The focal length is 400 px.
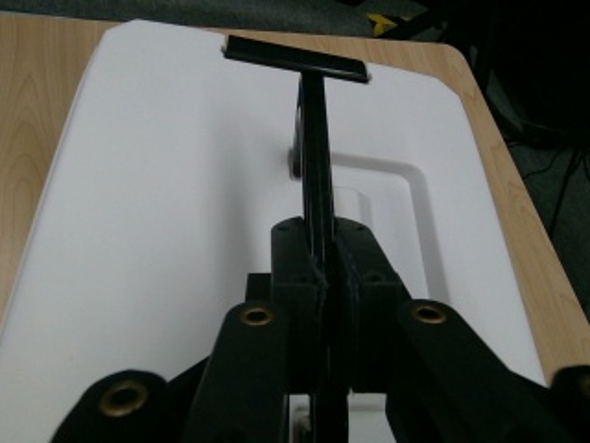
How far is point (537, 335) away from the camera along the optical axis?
14.20 inches

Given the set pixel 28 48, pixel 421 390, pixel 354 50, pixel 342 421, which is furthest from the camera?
pixel 354 50

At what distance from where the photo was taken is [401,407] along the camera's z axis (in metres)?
0.071

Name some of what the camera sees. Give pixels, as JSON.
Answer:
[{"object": "handle", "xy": [312, 139]}, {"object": "lid", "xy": [170, 185]}]

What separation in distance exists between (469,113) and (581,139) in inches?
51.80

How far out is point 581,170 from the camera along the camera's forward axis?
1.496 meters

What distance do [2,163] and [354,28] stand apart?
1464mm

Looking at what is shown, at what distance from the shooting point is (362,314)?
0.249ft

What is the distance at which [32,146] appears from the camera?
12.02 inches

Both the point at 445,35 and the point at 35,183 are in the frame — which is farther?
the point at 445,35

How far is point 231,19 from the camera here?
1.368 metres

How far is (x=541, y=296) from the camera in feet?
1.247

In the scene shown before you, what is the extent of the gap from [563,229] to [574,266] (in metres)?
0.128

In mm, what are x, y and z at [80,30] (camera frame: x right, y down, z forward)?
(-199, -177, 363)

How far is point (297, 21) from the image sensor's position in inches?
57.06

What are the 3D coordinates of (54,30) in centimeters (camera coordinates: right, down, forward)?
(-21.9, -17.4, 35.5)

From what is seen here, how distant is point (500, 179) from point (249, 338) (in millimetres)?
434

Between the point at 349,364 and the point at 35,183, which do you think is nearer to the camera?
the point at 349,364
